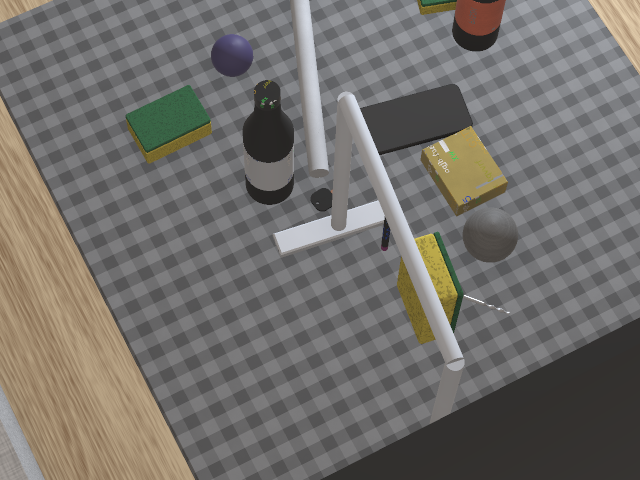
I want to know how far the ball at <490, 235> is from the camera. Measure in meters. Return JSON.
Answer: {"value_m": 1.93}
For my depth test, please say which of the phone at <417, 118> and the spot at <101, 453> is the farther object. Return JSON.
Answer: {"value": "spot at <101, 453>"}
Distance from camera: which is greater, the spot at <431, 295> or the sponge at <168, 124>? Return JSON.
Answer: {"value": "sponge at <168, 124>"}
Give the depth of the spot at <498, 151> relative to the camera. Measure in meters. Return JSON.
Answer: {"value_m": 2.04}
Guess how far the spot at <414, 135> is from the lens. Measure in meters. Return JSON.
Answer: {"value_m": 2.04}
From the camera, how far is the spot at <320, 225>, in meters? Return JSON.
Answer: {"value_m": 1.99}
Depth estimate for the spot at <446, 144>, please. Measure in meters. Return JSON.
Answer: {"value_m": 2.01}
